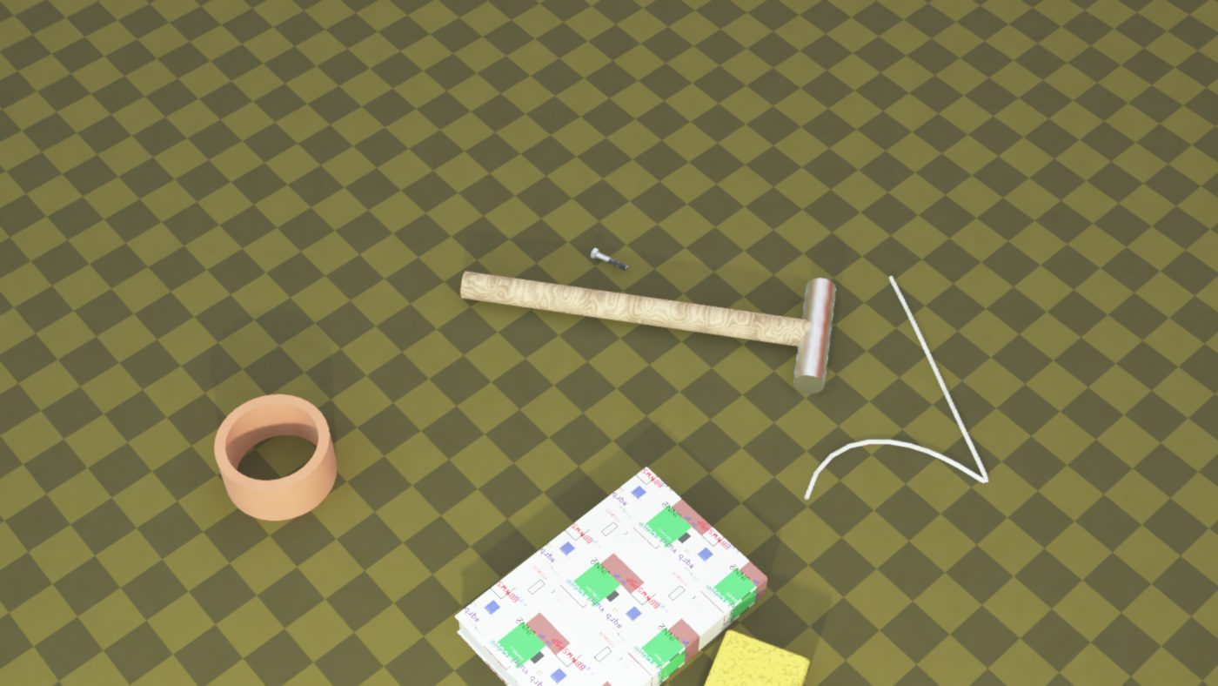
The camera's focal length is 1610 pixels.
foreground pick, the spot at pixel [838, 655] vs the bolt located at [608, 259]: the spot at pixel [838, 655]
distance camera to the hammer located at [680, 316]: 1.4 m
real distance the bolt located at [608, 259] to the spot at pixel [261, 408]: 0.4 m
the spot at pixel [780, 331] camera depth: 1.4 m
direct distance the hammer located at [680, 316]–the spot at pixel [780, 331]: 0.1 m
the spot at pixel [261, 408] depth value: 1.3 m
